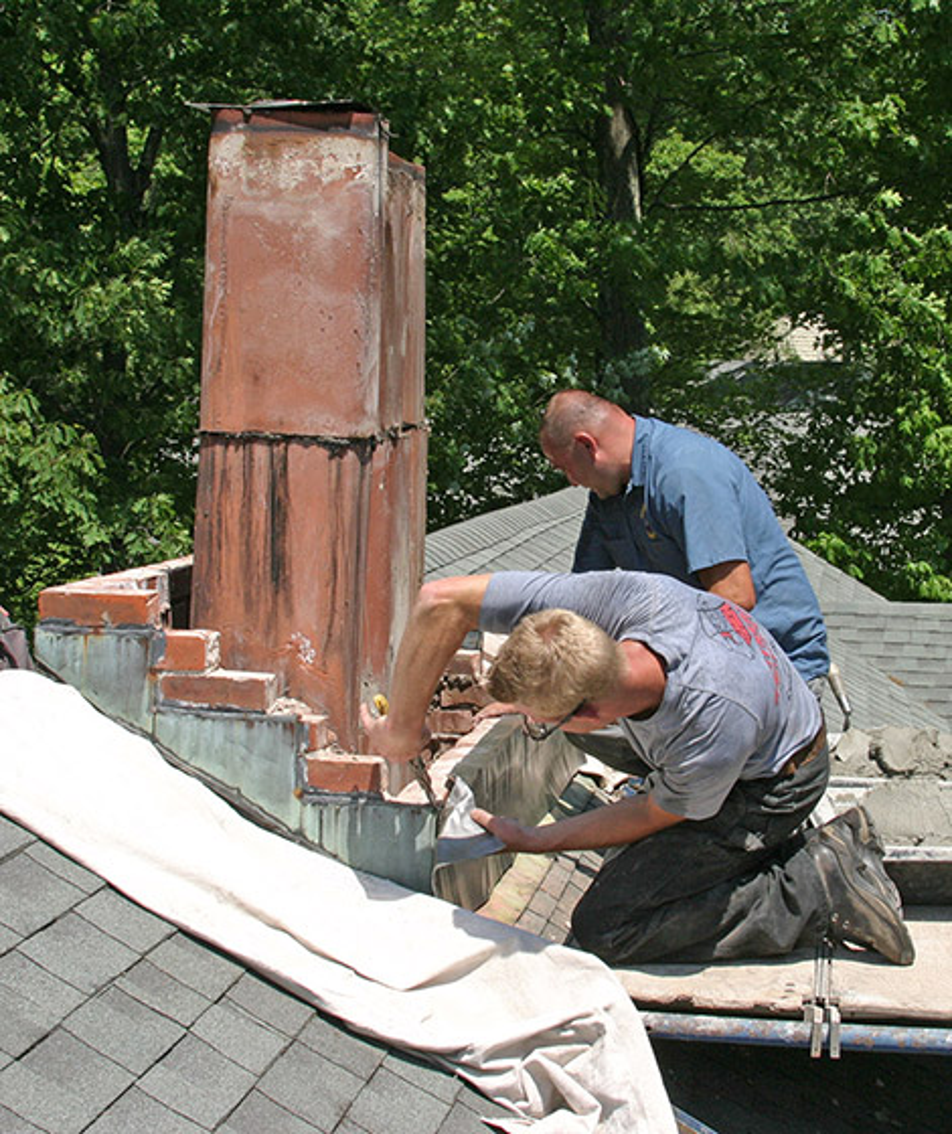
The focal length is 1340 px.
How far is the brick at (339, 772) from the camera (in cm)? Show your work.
Opposite edges: (305, 771), (382, 773)
Actual size ≈ 21.3 cm
Apparent size = sqrt((382 - 305)^2 + (773 - 771)^2) = 77 px
Depth = focal length * actual size / apparent size = 1340 * 21.3 / 77 = 370.7 cm
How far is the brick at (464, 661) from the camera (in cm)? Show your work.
Opposite edges: (447, 666), (482, 666)
Actual size ≈ 12.9 cm
Apparent size = 482 - 447 = 35 px
Depth = focal length * actual size / apparent size = 1340 * 12.9 / 35 = 493.9 cm
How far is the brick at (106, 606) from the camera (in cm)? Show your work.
Opposite edges: (38, 606), (160, 610)
Actual size ≈ 34.3 cm
Apparent size = sqrt((160 - 38)^2 + (610 - 606)^2) = 122 px
Depth = focal length * actual size / apparent size = 1340 * 34.3 / 122 = 376.7 cm
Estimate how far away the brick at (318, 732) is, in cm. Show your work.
Opposite edges: (314, 713), (322, 750)
Actual size ≈ 10.6 cm
Apparent size = sqrt((322 - 314)^2 + (750 - 713)^2) = 38 px
Depth = focal length * actual size / apparent size = 1340 * 10.6 / 38 = 373.8 cm
